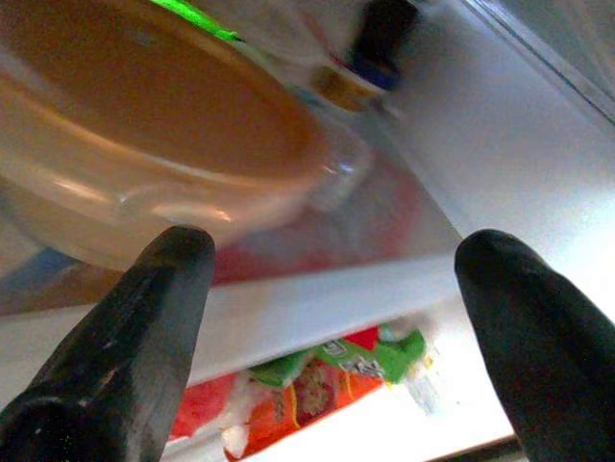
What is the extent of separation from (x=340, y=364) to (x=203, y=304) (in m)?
0.325

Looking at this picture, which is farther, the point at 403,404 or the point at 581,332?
the point at 403,404

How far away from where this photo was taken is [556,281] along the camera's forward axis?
2.96 inches

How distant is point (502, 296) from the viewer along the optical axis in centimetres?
8.1

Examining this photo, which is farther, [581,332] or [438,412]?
[438,412]

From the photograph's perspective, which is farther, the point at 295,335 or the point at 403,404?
the point at 403,404

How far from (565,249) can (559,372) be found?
0.342 m

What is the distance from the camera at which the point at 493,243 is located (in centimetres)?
9.4

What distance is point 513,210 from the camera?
0.376 metres

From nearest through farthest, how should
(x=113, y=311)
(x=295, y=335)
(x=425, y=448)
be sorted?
(x=113, y=311) → (x=295, y=335) → (x=425, y=448)

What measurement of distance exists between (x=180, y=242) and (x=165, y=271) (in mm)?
16

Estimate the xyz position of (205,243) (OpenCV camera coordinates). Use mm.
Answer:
(-26, 3, 95)

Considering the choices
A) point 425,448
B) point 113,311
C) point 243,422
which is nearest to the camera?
point 113,311

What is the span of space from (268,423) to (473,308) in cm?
32.9

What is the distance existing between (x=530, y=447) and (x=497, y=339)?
2.0cm

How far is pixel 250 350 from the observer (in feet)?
0.552

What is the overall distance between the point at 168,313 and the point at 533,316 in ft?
0.217

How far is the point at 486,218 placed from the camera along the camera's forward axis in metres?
0.393

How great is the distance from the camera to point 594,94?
327 millimetres

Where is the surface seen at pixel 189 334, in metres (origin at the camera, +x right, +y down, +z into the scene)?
(-0.026, 0.022, 0.082)

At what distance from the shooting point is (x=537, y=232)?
0.364 metres

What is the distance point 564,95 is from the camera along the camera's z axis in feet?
1.118

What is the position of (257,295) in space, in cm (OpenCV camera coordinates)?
(-2.6, 3.1, 18.2)
